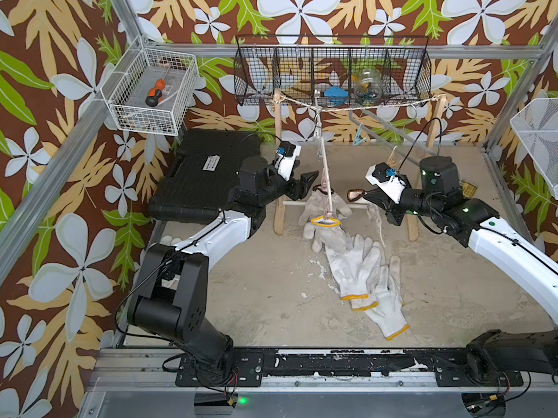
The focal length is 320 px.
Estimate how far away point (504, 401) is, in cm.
72.5
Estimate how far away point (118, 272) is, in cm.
86.2
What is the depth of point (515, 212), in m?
1.090
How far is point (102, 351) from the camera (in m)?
0.789
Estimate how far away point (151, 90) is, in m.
0.816
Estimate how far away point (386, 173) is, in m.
0.644
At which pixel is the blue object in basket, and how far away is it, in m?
(335, 94), 0.959 m
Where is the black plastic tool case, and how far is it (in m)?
(192, 186), 1.010 m
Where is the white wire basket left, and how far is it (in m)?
(152, 89), 0.815 m
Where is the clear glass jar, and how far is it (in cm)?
(369, 89), 99.5 cm
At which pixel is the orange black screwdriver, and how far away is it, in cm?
(155, 95), 81.2 cm
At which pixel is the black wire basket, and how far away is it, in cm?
(315, 69), 99.3 cm
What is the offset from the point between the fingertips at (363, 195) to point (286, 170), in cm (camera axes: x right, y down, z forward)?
-18.7, -5.9, 0.7
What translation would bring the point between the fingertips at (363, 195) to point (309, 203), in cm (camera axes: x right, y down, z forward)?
-13.7, 3.4, 14.3
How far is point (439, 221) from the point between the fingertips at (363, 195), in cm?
21.9
